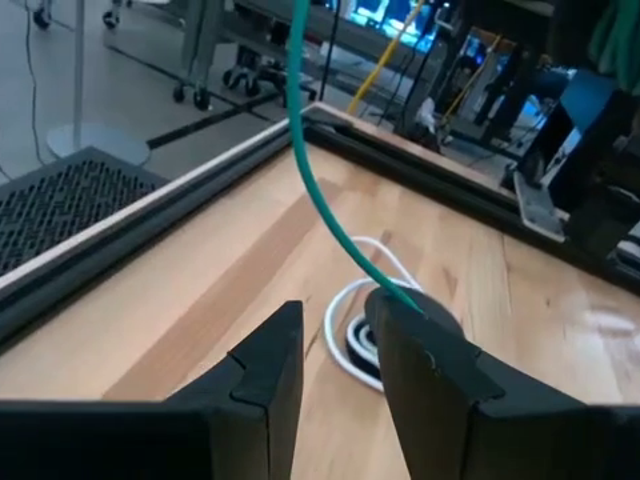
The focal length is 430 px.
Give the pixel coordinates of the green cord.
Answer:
(322, 200)

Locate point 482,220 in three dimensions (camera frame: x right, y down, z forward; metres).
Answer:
(0.191, -0.023, 0.521)

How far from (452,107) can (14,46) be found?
10.112ft

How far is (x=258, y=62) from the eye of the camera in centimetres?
295.5

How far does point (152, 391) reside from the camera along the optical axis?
21.1cm

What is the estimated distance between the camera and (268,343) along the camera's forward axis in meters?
0.077

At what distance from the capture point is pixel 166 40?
324.3 cm

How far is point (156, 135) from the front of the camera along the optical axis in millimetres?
2036

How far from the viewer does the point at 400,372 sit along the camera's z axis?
8.4 cm

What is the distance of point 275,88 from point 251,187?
2.870m

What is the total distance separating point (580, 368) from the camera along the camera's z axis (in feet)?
1.156

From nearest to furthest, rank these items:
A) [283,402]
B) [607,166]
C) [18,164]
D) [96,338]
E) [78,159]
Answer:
[283,402] → [96,338] → [607,166] → [78,159] → [18,164]

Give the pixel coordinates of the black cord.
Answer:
(358, 344)

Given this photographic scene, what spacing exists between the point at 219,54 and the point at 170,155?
1341 mm

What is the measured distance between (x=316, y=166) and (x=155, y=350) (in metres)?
0.315

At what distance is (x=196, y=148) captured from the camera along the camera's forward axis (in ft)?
6.761

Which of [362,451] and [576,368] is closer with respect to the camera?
[362,451]

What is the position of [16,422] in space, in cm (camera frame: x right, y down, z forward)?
(-2.4, 1.4, 3.2)
